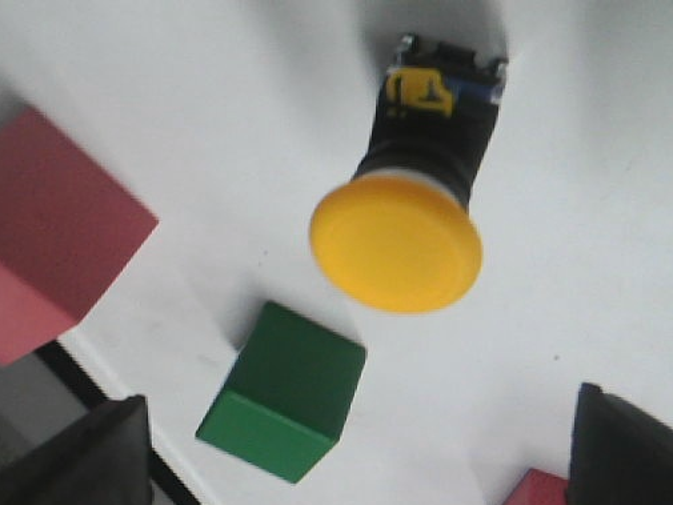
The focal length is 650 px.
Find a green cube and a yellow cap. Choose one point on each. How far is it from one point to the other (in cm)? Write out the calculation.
Green cube: at (279, 412), depth ≈ 24.4 cm
Yellow cap: at (395, 240), depth ≈ 12.9 cm
Gap in the image plane ≈ 6.6 cm
Depth gap = 24.4 - 12.9 = 11.5 cm
Distance = sqrt(gap in the image plane^2 + depth gap^2) = sqrt(6.6^2 + 11.5^2) = 13.3 cm
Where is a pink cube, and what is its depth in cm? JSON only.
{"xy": [32, 229], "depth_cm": 21.4}
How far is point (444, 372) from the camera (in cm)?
27.4
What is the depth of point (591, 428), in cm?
10.4
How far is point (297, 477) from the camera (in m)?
0.273
